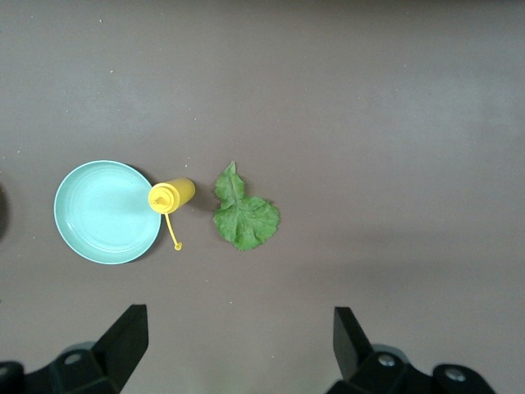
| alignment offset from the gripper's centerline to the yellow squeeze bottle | 12.7 cm left, 2.7 cm up |
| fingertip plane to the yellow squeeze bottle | 30.7 cm |
